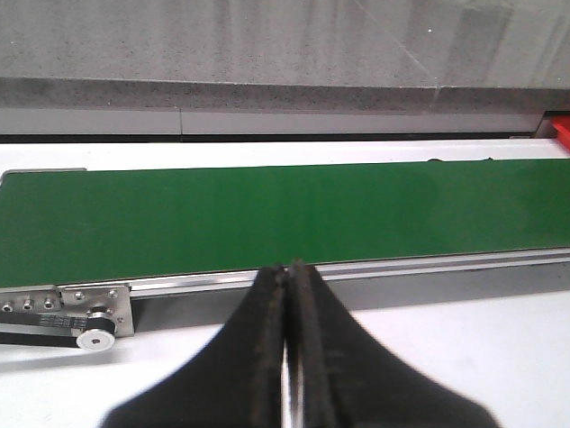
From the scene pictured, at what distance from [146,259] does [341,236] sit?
7.01 inches

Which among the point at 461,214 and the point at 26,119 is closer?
the point at 461,214

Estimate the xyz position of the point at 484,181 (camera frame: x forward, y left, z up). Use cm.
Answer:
(50.8, -22.8, 3.7)

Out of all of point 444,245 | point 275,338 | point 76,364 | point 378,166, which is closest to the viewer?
point 275,338

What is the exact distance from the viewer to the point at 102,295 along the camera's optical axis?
14.14 inches

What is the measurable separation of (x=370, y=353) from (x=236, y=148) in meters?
0.586

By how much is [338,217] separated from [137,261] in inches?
7.58

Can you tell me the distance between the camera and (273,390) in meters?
0.072

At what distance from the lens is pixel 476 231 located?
44.2 cm

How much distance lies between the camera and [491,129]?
731 mm

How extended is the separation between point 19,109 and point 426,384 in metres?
0.648

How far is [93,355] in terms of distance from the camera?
15.09 inches

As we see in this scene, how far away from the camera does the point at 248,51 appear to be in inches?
26.92

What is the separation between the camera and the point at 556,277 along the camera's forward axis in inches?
19.91

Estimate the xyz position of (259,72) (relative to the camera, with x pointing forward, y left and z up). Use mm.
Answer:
(628, 36, 204)

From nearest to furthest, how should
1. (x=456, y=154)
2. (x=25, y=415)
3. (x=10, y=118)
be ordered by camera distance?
(x=25, y=415)
(x=10, y=118)
(x=456, y=154)

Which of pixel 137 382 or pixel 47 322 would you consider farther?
pixel 137 382

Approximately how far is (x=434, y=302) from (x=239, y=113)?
364 mm

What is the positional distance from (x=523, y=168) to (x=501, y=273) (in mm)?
134

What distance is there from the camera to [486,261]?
0.424m

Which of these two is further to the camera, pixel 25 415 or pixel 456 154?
pixel 456 154

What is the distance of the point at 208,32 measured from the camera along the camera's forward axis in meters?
0.729

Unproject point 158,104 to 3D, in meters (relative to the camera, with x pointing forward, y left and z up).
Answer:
(0.597, 0.172, 0.150)
